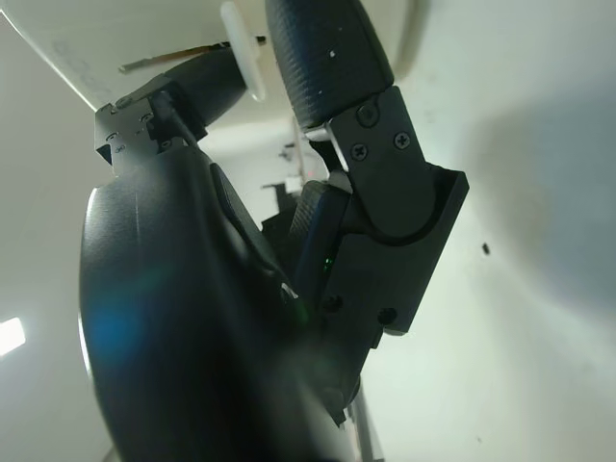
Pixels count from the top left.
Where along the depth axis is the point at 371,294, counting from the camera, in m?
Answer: 0.078 m.
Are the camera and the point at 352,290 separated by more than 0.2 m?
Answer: No.
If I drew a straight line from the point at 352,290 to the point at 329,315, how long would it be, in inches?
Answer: 0.4 in.
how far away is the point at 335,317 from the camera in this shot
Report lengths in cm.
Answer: 7.9 cm.
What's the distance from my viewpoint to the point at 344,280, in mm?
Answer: 77 mm.
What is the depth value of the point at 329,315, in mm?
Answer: 79 mm.
